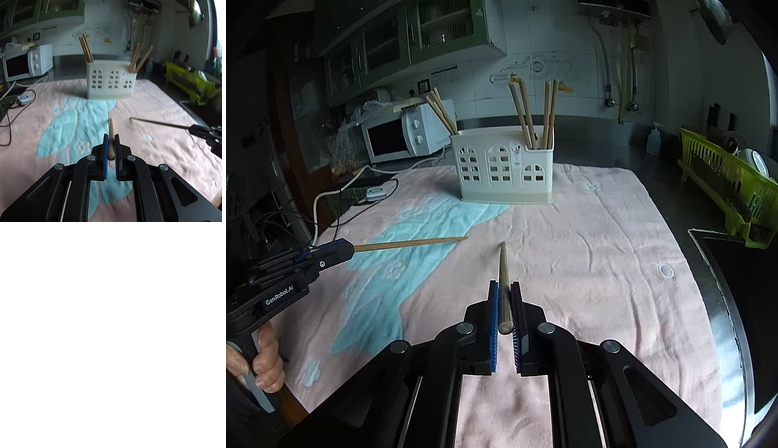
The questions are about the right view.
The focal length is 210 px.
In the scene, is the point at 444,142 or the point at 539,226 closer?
the point at 539,226

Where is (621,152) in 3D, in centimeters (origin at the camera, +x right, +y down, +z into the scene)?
(52.3, -36.0, 77.1)

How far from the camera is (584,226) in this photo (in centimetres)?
33.6

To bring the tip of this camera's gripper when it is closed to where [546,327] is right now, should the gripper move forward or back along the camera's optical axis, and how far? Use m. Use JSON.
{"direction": "back", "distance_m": 0.054}

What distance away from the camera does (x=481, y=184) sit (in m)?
0.41

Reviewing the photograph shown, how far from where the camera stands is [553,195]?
16.97 inches

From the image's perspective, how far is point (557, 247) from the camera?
30.3 centimetres

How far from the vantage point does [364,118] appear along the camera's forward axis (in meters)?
0.82

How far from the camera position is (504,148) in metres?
0.36

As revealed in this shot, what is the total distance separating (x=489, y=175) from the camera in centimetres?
39.8

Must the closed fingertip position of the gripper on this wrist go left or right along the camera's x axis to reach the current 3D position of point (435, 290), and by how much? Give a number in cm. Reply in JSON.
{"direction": "left", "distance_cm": 8.6}

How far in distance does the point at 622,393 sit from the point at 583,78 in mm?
1188

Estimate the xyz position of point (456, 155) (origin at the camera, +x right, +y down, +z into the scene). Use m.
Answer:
(-0.090, -0.156, 0.392)

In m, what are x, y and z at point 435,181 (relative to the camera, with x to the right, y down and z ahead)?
(-0.186, -0.153, 0.574)

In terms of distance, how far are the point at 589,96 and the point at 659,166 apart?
51.8 cm

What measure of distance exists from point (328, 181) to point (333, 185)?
147 mm

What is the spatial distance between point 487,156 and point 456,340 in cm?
35.7

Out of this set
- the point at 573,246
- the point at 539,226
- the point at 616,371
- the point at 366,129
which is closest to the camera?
the point at 616,371

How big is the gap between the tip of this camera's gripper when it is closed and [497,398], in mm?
111

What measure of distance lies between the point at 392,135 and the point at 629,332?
3.670ft

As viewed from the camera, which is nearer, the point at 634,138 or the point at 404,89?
the point at 634,138

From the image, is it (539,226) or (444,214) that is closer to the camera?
(539,226)

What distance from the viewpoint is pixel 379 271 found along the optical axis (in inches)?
11.68

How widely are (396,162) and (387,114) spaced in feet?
0.85

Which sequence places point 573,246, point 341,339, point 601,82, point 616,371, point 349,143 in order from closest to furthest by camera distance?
point 616,371
point 341,339
point 573,246
point 601,82
point 349,143

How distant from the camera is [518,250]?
12.00 inches

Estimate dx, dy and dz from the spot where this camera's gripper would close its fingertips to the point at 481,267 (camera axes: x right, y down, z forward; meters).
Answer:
(-0.029, 0.008, 0.158)
